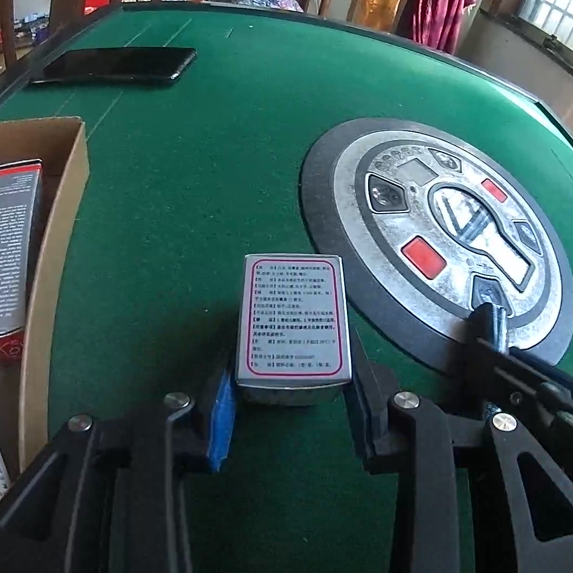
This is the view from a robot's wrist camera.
[request] Is the small medicine box near (295, 320) narrow enough to go between the gripper's fingers at their full opening of 6 centimeters?
[reply] yes
[request] Would the grey carton near (5, 252) need to be nudged right or left to be horizontally centred in the image?
[reply] right
[request] The small medicine box near (295, 320) is fixed in place; which horizontal direction should the grey carton near (5, 252) be shifted to reach it?
[reply] right
[request] Which direction must the open cardboard box near (51, 230) be moved, horizontally, to be centred in the photograph?
[reply] right
[request] Does the small medicine box near (295, 320) need to move down or up in the image so that it reaches the open cardboard box near (51, 230)?
[reply] up
